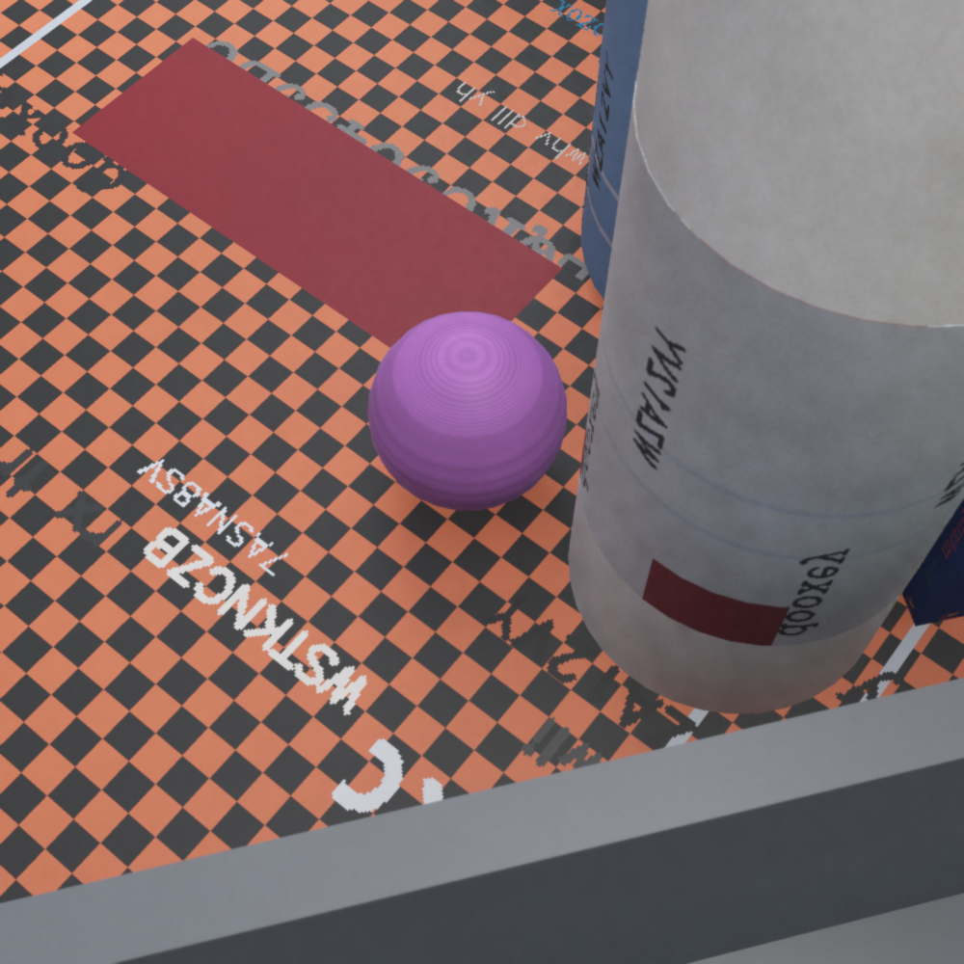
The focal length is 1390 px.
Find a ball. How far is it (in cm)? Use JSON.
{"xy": [468, 411], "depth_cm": 30.6}
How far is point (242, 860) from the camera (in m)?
0.181
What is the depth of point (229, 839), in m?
0.303
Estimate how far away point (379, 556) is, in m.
0.337
